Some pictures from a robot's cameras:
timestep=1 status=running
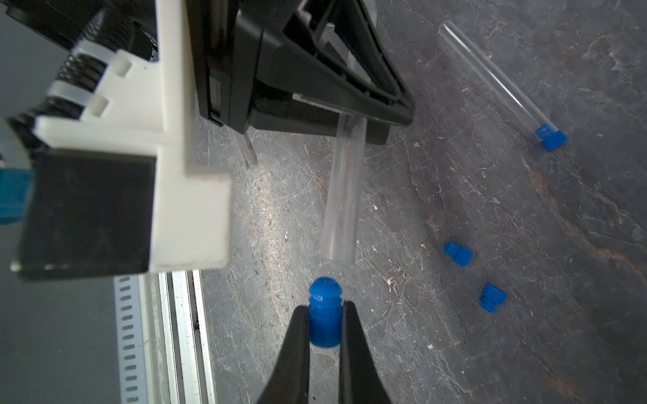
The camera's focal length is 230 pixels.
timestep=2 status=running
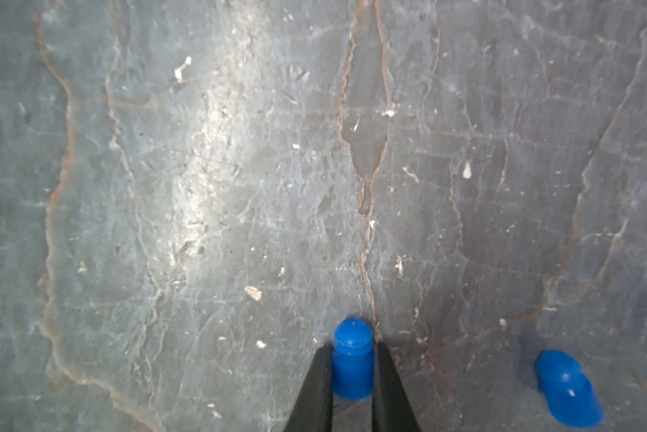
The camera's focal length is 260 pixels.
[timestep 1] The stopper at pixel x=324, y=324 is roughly 0.014 metres across.
